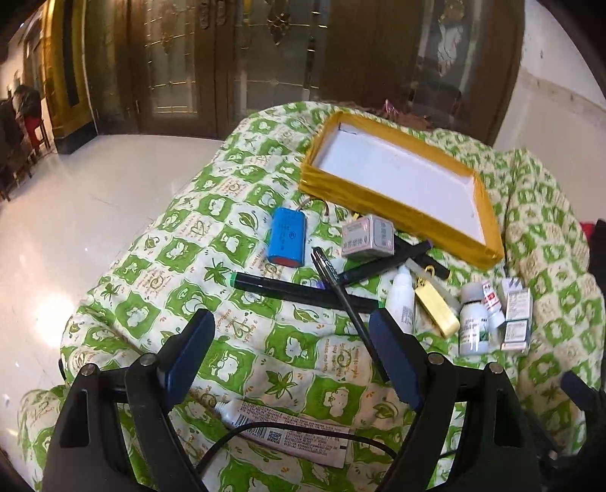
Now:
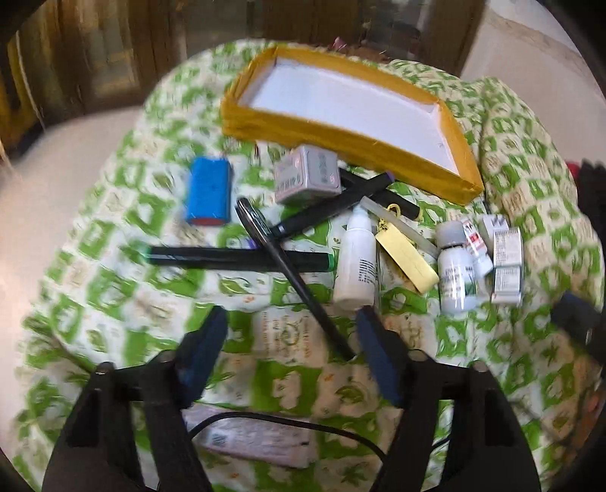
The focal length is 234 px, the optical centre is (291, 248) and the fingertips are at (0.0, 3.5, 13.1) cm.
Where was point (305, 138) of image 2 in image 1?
[364, 204]
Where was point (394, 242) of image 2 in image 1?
[429, 295]
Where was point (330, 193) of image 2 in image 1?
[386, 253]
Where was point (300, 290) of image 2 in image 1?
[358, 324]
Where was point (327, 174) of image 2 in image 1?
[385, 238]
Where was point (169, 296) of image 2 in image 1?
[251, 316]
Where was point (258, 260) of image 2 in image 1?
[326, 298]
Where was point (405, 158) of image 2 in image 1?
[442, 228]
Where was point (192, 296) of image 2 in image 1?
[271, 318]
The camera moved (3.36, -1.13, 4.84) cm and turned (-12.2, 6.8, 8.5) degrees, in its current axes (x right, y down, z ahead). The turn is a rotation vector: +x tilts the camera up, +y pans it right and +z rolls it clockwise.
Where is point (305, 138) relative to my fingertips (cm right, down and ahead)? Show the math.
In image 1: (364, 204)
Lens distortion: too large to triangulate
Depth ≈ 21.2 cm
Right of the camera ≈ 1.4 cm
Down from the camera ≈ -10.9 cm
From the fingertips = (right, down, depth) − fingertips = (1.4, -10.9, 21.2) − (0.0, 3.5, 13.1) = (1.4, -14.4, 8.1) cm
Between the fingers? no
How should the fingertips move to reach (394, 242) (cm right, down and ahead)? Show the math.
In image 1: (429, 295)
Lens distortion: too large to triangulate
Depth ≈ 16.4 cm
Right of the camera ≈ 7.8 cm
Down from the camera ≈ -0.5 cm
From the fingertips = (right, down, depth) − fingertips = (7.8, -0.5, 16.4) − (0.0, 3.5, 13.1) = (7.8, -4.0, 3.3) cm
Between the fingers? no
